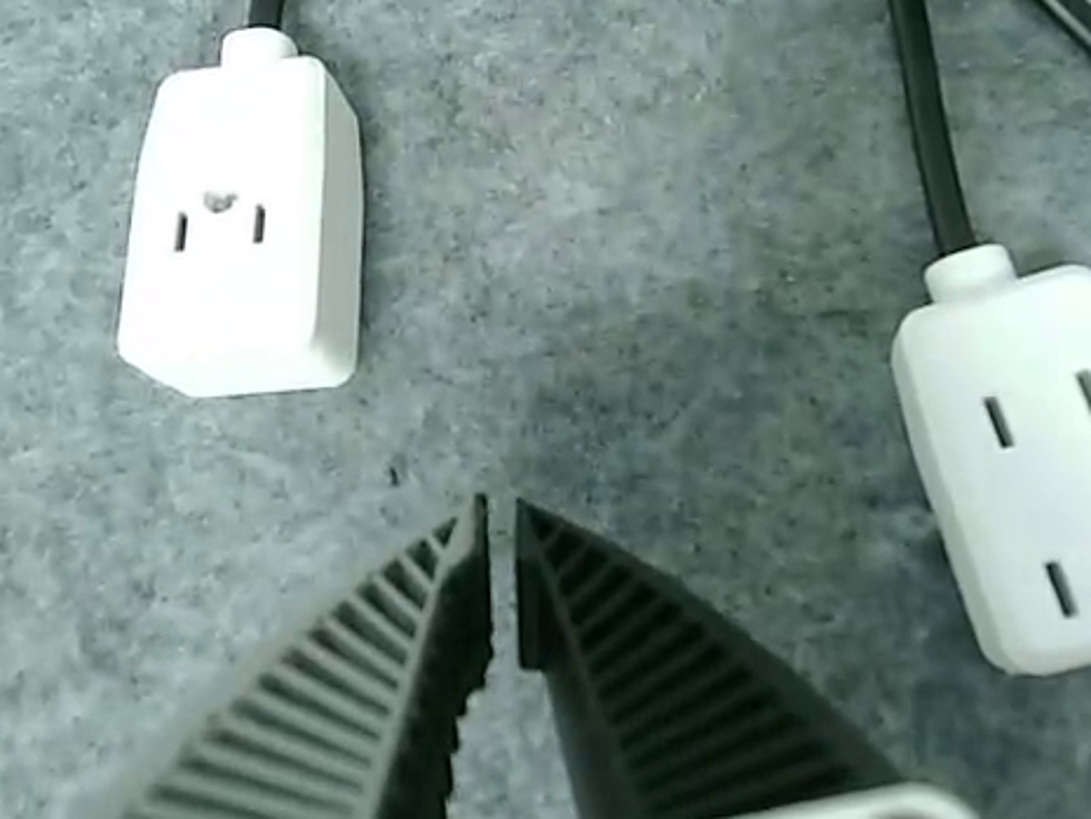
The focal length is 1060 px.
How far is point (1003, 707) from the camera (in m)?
0.148
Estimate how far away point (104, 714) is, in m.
0.165
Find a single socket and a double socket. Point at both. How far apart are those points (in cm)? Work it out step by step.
Single socket: at (238, 228), depth ~ 15.2 cm
Double socket: at (1068, 465), depth ~ 13.3 cm
Difference across the image ~ 11.5 cm
Depth difference = 15.2 - 13.3 = 1.9 cm
Straight-line distance = sqrt(difference across the image**2 + depth difference**2) = sqrt(11.5**2 + 1.9**2) = 11.7 cm
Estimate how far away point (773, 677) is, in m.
0.095
